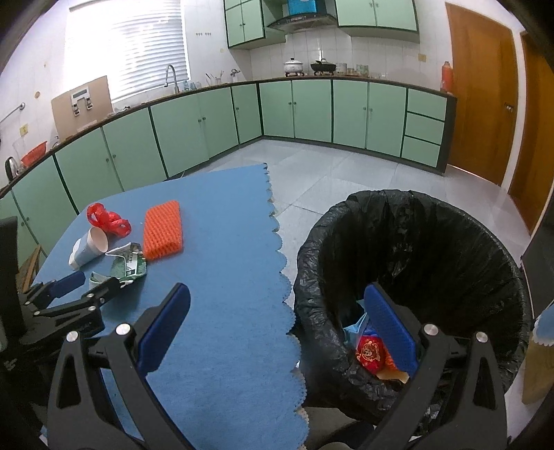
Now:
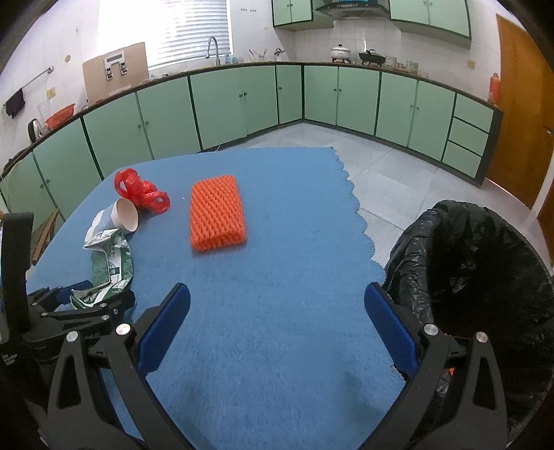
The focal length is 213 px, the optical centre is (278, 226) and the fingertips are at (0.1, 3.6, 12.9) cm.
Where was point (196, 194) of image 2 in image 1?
[148, 218]
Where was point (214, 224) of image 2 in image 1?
[158, 239]
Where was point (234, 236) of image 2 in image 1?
[174, 246]
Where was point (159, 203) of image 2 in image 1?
[122, 228]
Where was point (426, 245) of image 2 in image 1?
[326, 233]
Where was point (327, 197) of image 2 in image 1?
[249, 206]
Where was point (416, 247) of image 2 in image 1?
[313, 235]
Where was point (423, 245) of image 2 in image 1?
[321, 234]
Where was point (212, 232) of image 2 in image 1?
[157, 245]
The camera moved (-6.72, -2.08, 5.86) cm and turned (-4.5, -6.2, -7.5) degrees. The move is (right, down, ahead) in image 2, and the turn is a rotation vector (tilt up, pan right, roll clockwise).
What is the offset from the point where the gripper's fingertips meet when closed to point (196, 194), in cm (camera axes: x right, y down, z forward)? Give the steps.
Same point in image 1: (148, 218)
Lens distortion: too large to triangulate
Estimated depth ~ 26.0 cm
Right of the camera ~ -10.7 cm
Down from the camera ~ -4.2 cm
Offset = (right, down, depth) - fingertips = (-10.7, -4.2, 26.0) - (0.1, 3.6, 12.9) = (-10.8, -7.8, 13.1) cm
Would closing now pinch that exact spot? no
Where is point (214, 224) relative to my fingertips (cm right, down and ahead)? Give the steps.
Same point in image 1: (158, 239)
Lens distortion: too large to triangulate
Estimated depth ~ 21.2 cm
Right of the camera ~ -6.6 cm
Down from the camera ~ -0.2 cm
Offset = (right, down, depth) - fingertips = (-6.6, -0.2, 21.2) - (0.1, 3.6, 12.9) = (-6.7, -3.8, 8.3) cm
Would closing now pinch that exact spot? no
